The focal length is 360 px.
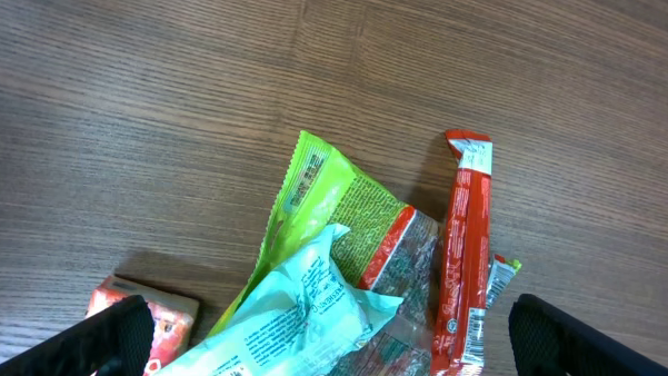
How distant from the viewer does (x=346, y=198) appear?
0.696 ft

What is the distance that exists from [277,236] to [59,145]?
127mm

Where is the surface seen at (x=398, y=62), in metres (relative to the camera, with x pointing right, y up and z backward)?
(0.041, 0.079, -0.228)

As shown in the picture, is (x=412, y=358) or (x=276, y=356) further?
(x=412, y=358)

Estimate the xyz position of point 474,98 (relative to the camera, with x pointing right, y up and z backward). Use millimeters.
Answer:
(94, 60, -242)

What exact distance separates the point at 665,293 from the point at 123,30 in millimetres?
441

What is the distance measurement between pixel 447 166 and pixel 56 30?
0.782 feet

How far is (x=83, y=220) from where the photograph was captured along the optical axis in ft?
0.65

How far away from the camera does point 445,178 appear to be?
24.4 centimetres

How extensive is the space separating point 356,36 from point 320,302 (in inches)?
6.15

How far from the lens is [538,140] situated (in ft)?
0.84

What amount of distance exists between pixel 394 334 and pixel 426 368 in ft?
0.10

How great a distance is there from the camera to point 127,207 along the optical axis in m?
0.20

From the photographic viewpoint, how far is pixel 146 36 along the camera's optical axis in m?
0.20

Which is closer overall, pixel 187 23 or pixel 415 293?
pixel 187 23

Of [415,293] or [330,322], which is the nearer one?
[330,322]

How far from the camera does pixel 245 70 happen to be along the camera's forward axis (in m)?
0.21

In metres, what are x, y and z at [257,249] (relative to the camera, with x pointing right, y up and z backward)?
(-0.047, -0.038, -0.221)

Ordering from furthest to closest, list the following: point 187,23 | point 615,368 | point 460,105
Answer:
point 460,105 → point 187,23 → point 615,368

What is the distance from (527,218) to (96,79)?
0.29 metres

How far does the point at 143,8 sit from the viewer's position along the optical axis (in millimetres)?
194

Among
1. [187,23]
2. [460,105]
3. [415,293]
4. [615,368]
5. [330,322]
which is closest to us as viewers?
[615,368]

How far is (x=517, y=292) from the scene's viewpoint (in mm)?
267
